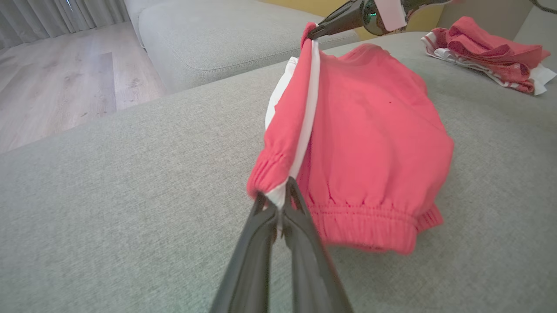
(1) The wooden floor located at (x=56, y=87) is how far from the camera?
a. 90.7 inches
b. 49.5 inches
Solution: b
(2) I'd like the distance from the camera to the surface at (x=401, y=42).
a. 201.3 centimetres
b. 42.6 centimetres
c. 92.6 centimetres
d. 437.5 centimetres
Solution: b
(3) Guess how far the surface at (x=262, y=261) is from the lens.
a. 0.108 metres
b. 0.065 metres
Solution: b
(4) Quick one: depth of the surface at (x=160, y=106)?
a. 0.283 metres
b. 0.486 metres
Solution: a
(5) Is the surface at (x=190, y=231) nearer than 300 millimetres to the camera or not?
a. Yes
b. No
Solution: a
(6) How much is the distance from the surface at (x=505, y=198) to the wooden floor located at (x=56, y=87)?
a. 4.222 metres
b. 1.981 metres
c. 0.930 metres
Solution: b
